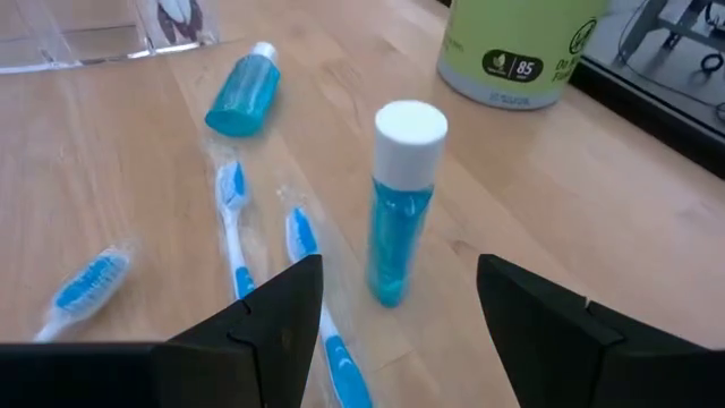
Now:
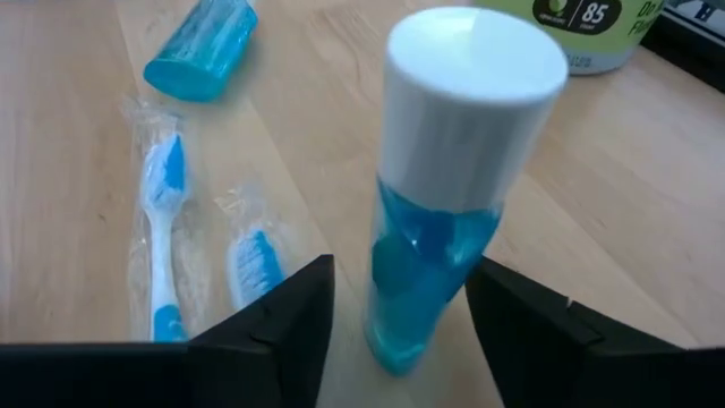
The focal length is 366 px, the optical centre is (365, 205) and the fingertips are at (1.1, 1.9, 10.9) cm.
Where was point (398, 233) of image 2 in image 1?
[384, 204]
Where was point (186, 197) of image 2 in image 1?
[246, 200]
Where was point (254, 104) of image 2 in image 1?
[282, 136]
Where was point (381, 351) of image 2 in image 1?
[377, 290]
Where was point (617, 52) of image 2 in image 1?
[546, 94]
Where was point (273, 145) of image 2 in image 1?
[298, 164]
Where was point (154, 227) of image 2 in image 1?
[227, 220]
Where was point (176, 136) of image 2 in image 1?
[236, 161]
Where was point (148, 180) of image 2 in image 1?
[221, 190]
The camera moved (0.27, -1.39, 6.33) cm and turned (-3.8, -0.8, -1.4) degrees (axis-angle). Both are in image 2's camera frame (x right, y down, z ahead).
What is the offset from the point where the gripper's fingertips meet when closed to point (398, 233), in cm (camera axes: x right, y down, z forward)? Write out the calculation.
Same point in image 1: (384, 204)
Lens distortion: small
With the camera's turn undone = (384, 204) rotated by (3.8, 0.8, 1.4) degrees = (389, 180)
Shift in y = 180 - 233 = -53 px
Pixels from centre = 180 - 205 = -25 px
Depth = (focal length * move down - pixels from centre * move ahead) / shift = (366 * (-1.39) - (-25) * 6.33) / (-53) = (-508.74 - (-158.25)) / (-53) = -350.49 / (-53) = 6.6 cm
Right of the camera = (x - centre x) * depth / focal length = (398 - 365) * 6.6 / 366 = 0.6 cm
Down from the camera = (y - centre y) * depth / focal length = (233 - 205) * 6.6 / 366 = 0.5 cm
Offset = (right, down, depth) - fingertips = (0.6, 0.5, 6.6) - (1.1, 1.9, 10.9) = (-0.5, -1.4, -4.3) cm
Is that point where the fingertips would close? no
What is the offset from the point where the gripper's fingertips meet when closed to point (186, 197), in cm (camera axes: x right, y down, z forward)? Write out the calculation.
Same point in image 1: (246, 200)
Lens distortion: small
With the camera's turn undone = (246, 200) rotated by (3.8, 0.8, 1.4) degrees = (252, 173)
Shift in x = 252 - 186 = 66 px
Pixels from centre = 252 - 365 = -113 px
Depth = (focal length * move right - pixels from centre * move ahead) / shift = (366 * 0.27 - (-113) * 6.33) / 66 = (98.82 - (-715.29)) / 66 = 814.11 / 66 = 12.3 cm
Right of the camera = (x - centre x) * depth / focal length = (186 - 365) * 12.3 / 366 = -6.0 cm
Down from the camera = (y - centre y) * depth / focal length = (197 - 205) * 12.3 / 366 = -0.3 cm
Offset = (right, down, depth) - fingertips = (-6.0, -0.3, 12.3) - (1.1, 1.9, 10.9) = (-7.1, -2.2, 1.4) cm
Is that point where the fingertips would close? no
